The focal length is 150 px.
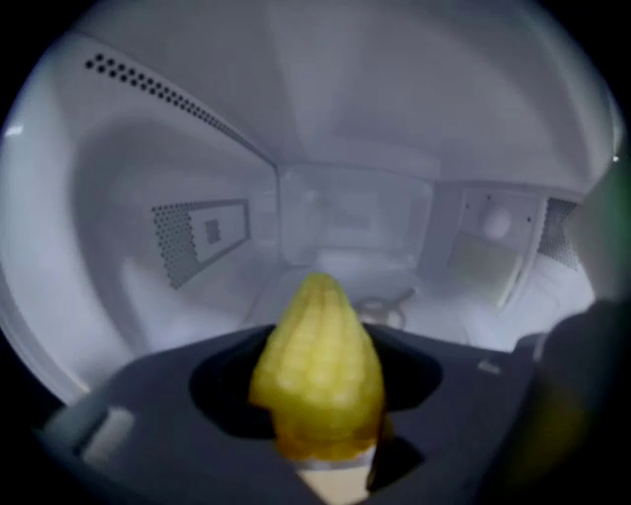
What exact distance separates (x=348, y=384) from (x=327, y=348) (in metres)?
0.02

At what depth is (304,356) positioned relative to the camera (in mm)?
74

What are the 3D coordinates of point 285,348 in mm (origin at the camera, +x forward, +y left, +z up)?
(79, 19, -57)

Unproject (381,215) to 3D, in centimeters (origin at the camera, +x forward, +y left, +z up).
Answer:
(24.4, -11.2, 6.5)

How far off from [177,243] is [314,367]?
0.389 feet

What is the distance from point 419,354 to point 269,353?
8.1 centimetres

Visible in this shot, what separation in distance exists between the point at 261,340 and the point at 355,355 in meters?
0.06

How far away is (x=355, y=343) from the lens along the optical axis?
0.08 meters

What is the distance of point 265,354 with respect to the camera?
77 millimetres

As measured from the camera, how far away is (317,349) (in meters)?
0.08

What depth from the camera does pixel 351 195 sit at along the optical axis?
0.766ft

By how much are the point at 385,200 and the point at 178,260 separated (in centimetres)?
28.0

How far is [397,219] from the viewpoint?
245 mm

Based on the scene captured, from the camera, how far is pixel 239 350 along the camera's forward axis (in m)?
0.06

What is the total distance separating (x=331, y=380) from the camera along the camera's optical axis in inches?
2.53

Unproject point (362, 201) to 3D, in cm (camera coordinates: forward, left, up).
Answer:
(23.7, -7.6, 8.6)

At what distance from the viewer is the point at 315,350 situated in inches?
3.01
